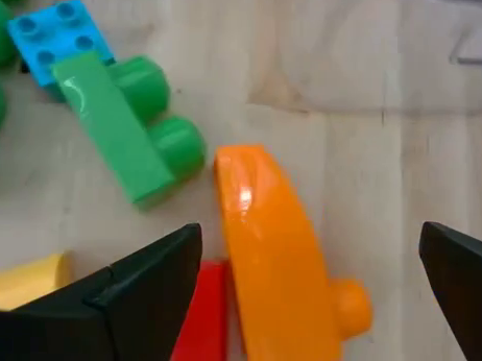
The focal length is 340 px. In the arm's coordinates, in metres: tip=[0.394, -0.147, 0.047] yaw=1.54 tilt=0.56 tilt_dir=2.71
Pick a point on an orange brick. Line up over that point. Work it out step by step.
Orange brick: at (275, 260)
Spot straight below the gripper: (293, 236)
Gap right in the picture ≈ -0.007 m
Gap up in the picture ≈ -0.009 m
Picture right, in the arm's axes = (cos(yaw), sin(yaw)) = (cos(1.54), sin(1.54)) = (0.031, 1.000)
Picture up, in the arm's axes = (-sin(yaw), cos(yaw)) = (-1.000, 0.031)
Move = gap right × picture right + gap up × picture up = -0.007 × (0.031, 1.000) + (-0.009) × (-1.000, 0.031) = (0.009, -0.007) m
Target = tip + move = (0.394, -0.147) + (0.009, -0.007) = (0.403, -0.154) m
Length of the move = √(0.009² + (-0.007)²) = 0.011 m
Lined up before the move (within 0.02 m)? 0.011 < 0.02, so yes
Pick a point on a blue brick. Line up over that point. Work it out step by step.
Blue brick: at (54, 33)
Spot straight below the gripper: (293, 236)
Gap right in the picture ≈ -0.099 m
Gap up in the picture ≈ 0.083 m
Picture right, in the arm's axes = (cos(yaw), sin(yaw)) = (cos(1.54), sin(1.54)) = (0.031, 1.000)
Picture up, in the arm's axes = (-sin(yaw), cos(yaw)) = (-1.000, 0.031)
Move = gap right × picture right + gap up × picture up = -0.099 × (0.031, 1.000) + 0.083 × (-1.000, 0.031) = (-0.086, -0.096) m
Target = tip + move = (0.394, -0.147) + (-0.086, -0.096) = (0.308, -0.243) m
Length of the move = √((-0.086)² + (-0.096)²) = 0.129 m
Lined up before the move (within 0.02 m)? 0.129 ≥ 0.02, so no
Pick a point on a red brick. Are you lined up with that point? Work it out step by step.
Red brick: at (200, 312)
Spot straight below the gripper: (293, 236)
Gap right in the picture ≈ -0.035 m
Gap up in the picture ≈ -0.028 m
Picture right, in the arm's axes = (cos(yaw), sin(yaw)) = (cos(1.54), sin(1.54)) = (0.031, 1.000)
Picture up, in the arm's axes = (-sin(yaw), cos(yaw)) = (-1.000, 0.031)
Move = gap right × picture right + gap up × picture up = -0.035 × (0.031, 1.000) + (-0.028) × (-1.000, 0.031) = (0.027, -0.036) m
Target = tip + move = (0.394, -0.147) + (0.027, -0.036) = (0.421, -0.183) m
Length of the move = √(0.027² + (-0.036)²) = 0.045 m
Lined up (within 0.02 m)? 0.045 ≥ 0.02, so no
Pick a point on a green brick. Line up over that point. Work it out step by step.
Green brick: at (135, 127)
Spot straight below the gripper: (293, 236)
Gap right in the picture ≈ -0.062 m
Gap up in the picture ≈ 0.041 m
Picture right, in the arm's axes = (cos(yaw), sin(yaw)) = (cos(1.54), sin(1.54)) = (0.031, 1.000)
Picture up, in the arm's axes = (-sin(yaw), cos(yaw)) = (-1.000, 0.031)
Move = gap right × picture right + gap up × picture up = -0.062 × (0.031, 1.000) + 0.041 × (-1.000, 0.031) = (-0.043, -0.061) m
Target = tip + move = (0.394, -0.147) + (-0.043, -0.061) = (0.351, -0.208) m
Length of the move = √((-0.043)² + (-0.061)²) = 0.075 m
Lined up before the move (within 0.02 m)? 0.075 ≥ 0.02, so no
